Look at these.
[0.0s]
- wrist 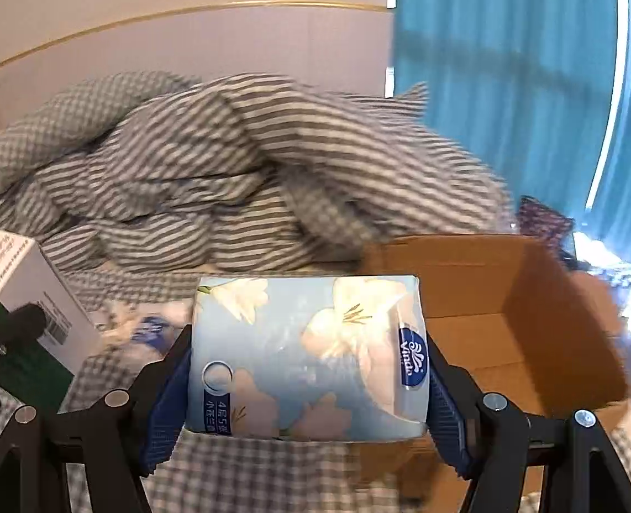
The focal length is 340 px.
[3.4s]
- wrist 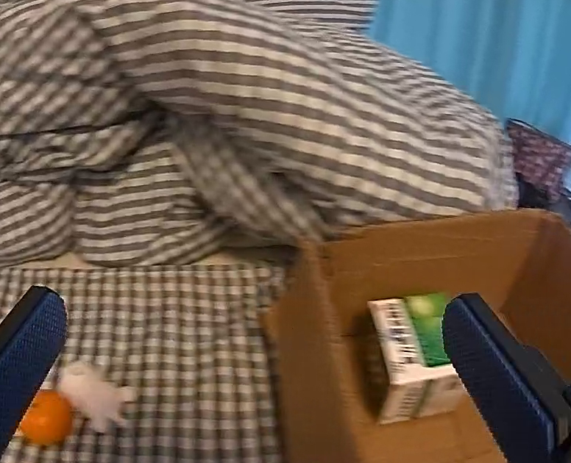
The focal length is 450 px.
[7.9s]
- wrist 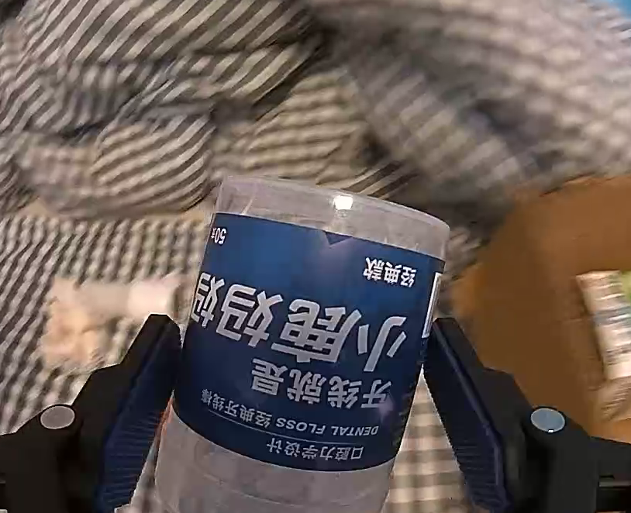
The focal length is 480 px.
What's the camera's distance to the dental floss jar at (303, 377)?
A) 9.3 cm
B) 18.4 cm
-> A
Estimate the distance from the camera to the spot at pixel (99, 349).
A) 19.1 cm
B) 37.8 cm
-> B
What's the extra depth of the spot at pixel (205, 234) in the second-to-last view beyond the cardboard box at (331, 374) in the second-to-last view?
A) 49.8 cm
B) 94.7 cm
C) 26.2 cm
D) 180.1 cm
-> C
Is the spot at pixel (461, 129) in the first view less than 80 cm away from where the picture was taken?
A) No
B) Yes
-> A
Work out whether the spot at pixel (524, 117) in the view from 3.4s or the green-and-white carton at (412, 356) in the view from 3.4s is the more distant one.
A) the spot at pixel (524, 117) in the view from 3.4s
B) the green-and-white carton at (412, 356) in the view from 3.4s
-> A
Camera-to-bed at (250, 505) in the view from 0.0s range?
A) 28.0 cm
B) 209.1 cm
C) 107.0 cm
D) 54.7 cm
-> A
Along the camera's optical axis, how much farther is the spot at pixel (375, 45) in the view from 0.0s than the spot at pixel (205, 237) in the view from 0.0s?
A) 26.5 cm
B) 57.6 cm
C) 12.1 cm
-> B
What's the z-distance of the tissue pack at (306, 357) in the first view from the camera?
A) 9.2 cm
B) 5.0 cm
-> A
